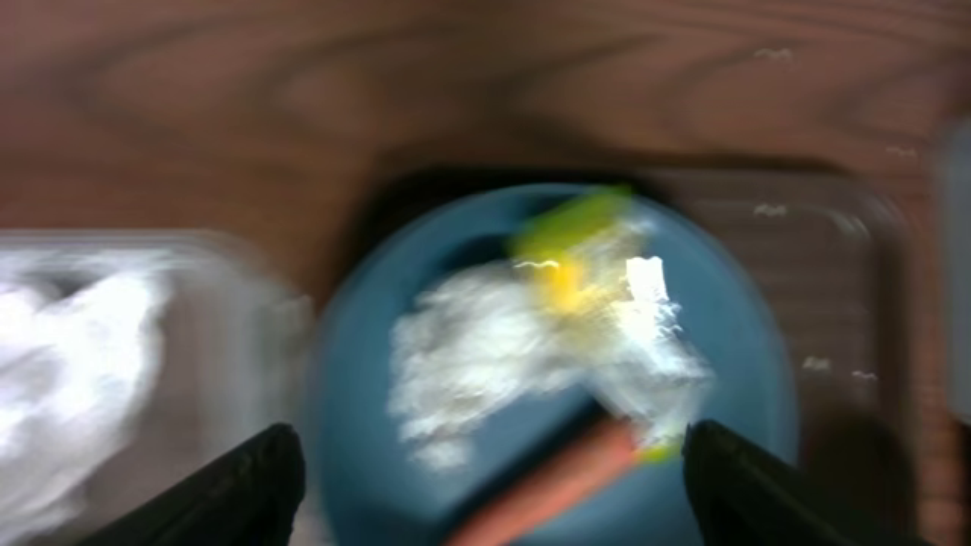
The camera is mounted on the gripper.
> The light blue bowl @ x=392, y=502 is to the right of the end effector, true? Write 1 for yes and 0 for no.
0
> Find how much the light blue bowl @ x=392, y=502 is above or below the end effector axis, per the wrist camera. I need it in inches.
down 4.9
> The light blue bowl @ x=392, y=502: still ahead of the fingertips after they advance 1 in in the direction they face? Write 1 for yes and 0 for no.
1
